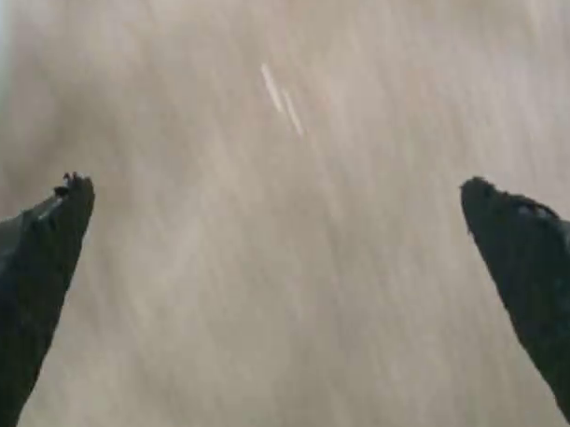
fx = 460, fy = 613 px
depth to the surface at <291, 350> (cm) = 31.9
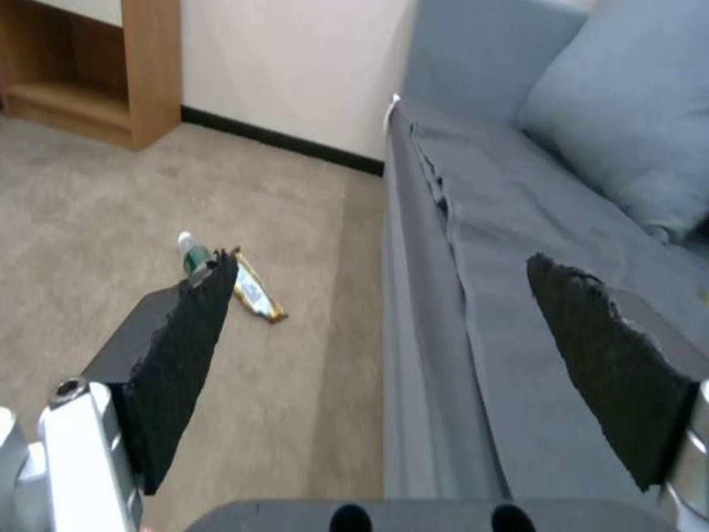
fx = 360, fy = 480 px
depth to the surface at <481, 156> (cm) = 73.9
